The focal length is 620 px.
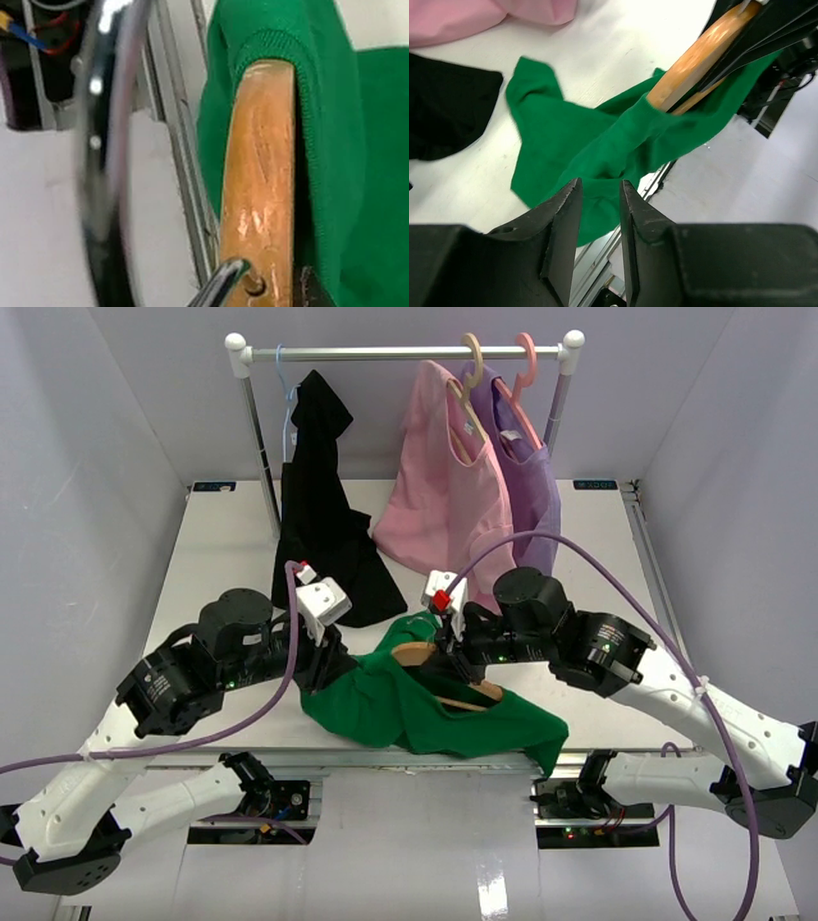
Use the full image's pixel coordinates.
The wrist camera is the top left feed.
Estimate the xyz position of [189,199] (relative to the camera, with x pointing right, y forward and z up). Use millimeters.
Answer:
(-10, 454, -34)

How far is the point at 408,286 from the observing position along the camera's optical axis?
37.4 centimetres

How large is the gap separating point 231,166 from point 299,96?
0.111 ft

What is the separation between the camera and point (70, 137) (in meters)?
0.49

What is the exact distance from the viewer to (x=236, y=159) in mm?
107

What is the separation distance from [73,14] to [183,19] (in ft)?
0.27

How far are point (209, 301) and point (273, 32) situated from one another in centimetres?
7.5

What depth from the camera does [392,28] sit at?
1.487 feet

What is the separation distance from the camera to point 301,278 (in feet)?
0.42

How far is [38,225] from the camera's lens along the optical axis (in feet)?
1.57

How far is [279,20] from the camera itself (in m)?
0.15

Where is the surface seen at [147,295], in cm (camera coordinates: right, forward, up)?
(-4.0, 44.0, -10.0)

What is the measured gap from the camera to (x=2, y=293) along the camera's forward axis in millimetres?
470

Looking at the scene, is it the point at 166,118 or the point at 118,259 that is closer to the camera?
the point at 118,259

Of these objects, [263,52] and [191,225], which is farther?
[191,225]

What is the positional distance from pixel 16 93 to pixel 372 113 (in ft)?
0.90

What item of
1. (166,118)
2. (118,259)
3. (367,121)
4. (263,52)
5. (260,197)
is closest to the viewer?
(118,259)
